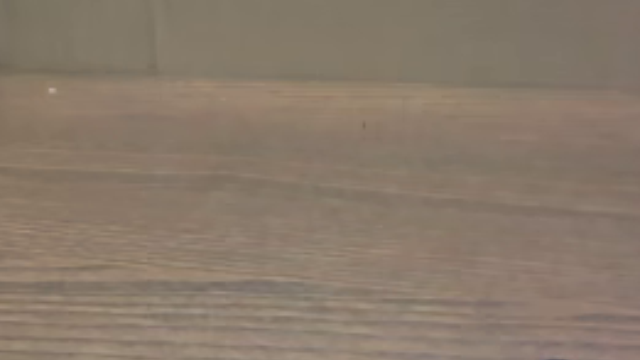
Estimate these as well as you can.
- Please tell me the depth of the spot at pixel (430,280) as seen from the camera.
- 424 millimetres
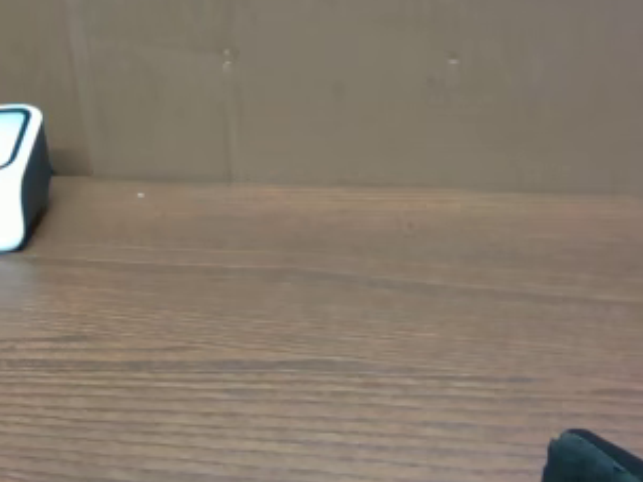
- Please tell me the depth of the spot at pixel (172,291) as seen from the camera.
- 478 millimetres
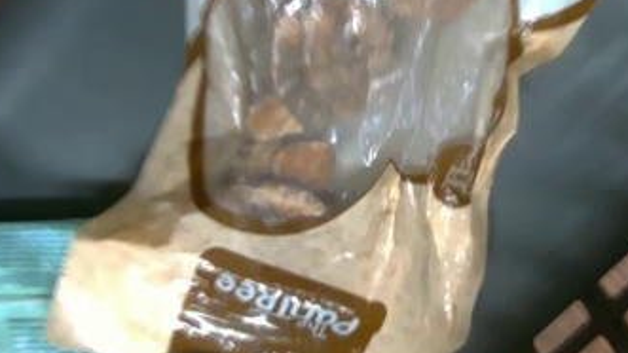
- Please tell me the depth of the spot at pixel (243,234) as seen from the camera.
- 220 millimetres
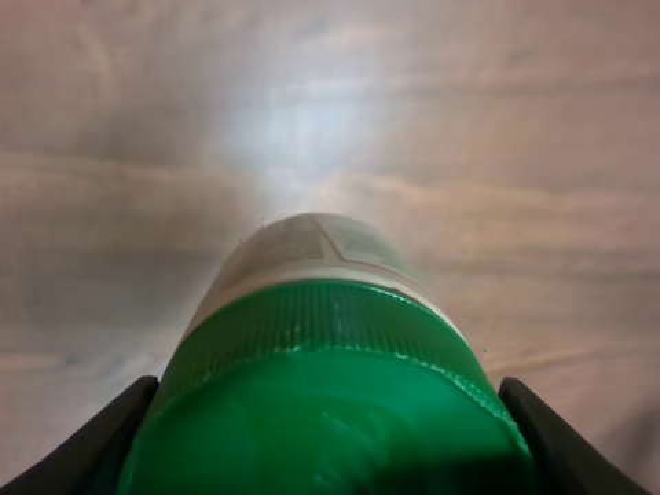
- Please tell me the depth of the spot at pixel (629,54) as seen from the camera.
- 425 millimetres
